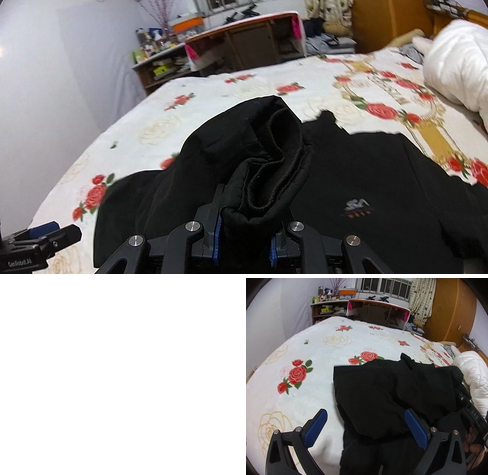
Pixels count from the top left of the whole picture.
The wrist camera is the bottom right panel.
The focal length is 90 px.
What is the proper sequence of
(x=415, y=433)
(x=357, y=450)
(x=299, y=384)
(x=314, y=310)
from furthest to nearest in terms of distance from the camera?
(x=314, y=310)
(x=299, y=384)
(x=357, y=450)
(x=415, y=433)

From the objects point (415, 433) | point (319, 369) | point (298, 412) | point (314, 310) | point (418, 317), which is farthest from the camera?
point (418, 317)

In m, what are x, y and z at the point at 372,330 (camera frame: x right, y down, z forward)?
(0.060, -0.465, 0.747)

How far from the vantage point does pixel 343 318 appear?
2.917ft

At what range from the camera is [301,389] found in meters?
0.26

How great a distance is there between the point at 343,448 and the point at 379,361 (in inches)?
12.13

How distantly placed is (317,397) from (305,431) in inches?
8.62

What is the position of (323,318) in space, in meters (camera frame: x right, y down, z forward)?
(-0.759, -1.166, 1.285)

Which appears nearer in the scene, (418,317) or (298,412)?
(298,412)

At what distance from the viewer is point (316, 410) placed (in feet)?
0.75

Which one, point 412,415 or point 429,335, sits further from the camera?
point 429,335

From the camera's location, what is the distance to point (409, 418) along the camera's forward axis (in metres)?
0.10

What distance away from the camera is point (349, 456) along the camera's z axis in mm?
150

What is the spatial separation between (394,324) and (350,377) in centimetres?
151.4

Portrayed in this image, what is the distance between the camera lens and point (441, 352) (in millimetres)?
808

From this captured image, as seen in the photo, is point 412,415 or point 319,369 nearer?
point 412,415

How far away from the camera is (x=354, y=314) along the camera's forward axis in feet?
3.97

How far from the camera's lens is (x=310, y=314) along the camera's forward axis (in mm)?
1097

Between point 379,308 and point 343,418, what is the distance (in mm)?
1651

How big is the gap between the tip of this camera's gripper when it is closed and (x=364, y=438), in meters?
0.10

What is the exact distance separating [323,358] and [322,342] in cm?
17.2

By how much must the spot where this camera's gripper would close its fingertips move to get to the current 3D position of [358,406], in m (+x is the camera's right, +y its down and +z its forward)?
(-0.014, 0.012, 0.045)

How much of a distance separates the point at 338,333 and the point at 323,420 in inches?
26.00

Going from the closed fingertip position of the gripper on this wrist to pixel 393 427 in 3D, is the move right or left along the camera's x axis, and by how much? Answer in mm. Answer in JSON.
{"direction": "right", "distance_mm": 53}

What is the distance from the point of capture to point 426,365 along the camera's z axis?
0.39 meters

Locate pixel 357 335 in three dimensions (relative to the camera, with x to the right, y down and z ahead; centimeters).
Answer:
(-6.1, -33.7, 61.3)

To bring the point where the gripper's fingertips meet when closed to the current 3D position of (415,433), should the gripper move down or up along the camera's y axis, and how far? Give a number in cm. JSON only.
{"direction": "down", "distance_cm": 1.8}
